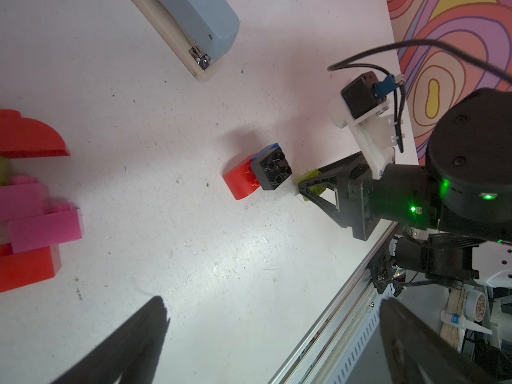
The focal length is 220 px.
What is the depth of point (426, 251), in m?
0.417
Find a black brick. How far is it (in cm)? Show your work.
Pixel: (273, 170)
Endpoints: (263, 154), (280, 184)
Size in pixels = sqrt((280 - 263)^2 + (184 - 154)^2) = 34 px
Real size: about 3.4 cm
Depth = focal length * real size / size in pixels = 220 * 3.4 / 34 = 22.0 cm
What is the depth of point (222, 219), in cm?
24.4
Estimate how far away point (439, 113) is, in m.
0.580
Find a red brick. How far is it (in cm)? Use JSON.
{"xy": [237, 180], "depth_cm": 24.2}
